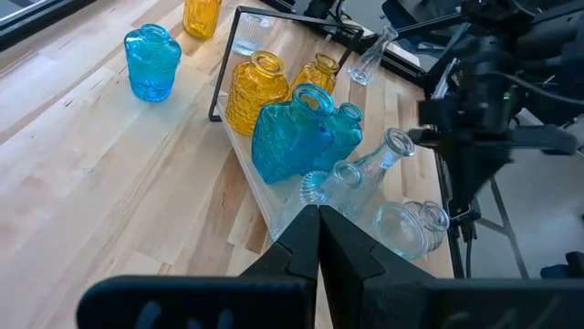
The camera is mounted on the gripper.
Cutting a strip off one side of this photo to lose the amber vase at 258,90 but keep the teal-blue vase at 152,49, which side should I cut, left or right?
right
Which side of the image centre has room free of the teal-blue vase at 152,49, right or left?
right
